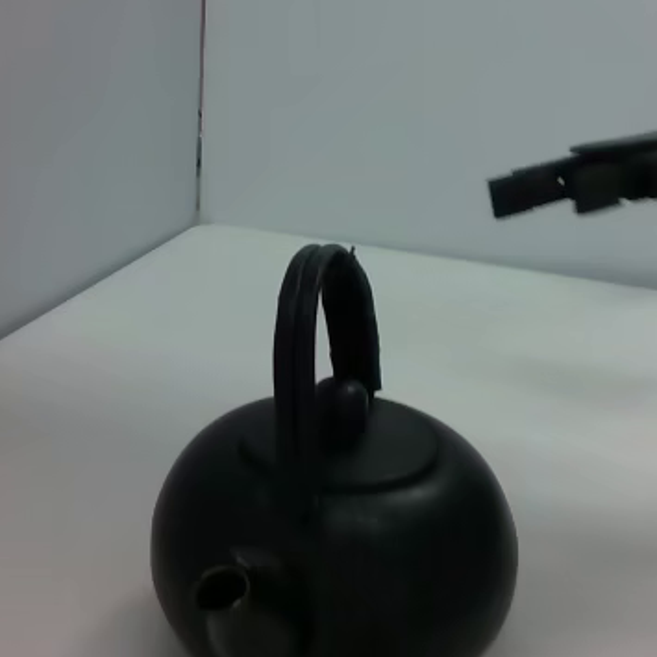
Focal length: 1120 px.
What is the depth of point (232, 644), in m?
0.334
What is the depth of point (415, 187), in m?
0.906
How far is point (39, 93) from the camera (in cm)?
70.9
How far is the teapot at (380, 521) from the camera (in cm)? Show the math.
True span ≈ 12.3 cm
Edges: (212, 423), (511, 597)
Span in the image = √((511 - 212)² + (597 - 423)²) = 346 px
Depth = focal length · true span / span in the image = 1120 · 12.3 / 346 = 39.8 cm
